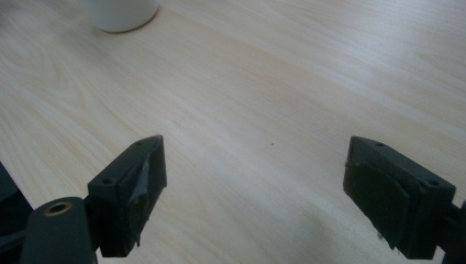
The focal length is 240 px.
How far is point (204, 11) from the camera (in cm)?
23.7
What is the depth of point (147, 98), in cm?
18.4
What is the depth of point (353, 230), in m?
0.123
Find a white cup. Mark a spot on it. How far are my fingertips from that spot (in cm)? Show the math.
Where the fingertips would meet: pixel (251, 145), depth ~ 11.2 cm
White cup: pixel (117, 15), depth ~ 21.9 cm
Forward = object depth - fingertip depth = 21.9 - 11.2 = 10.7 cm
Right of the fingertips ~ -11.5 cm
Down from the fingertips ~ -11.3 cm
Straight-line distance = sqrt(forward**2 + right**2 + down**2) = sqrt(10.7**2 + (-11.5)**2 + (-11.3)**2) = 19.4 cm
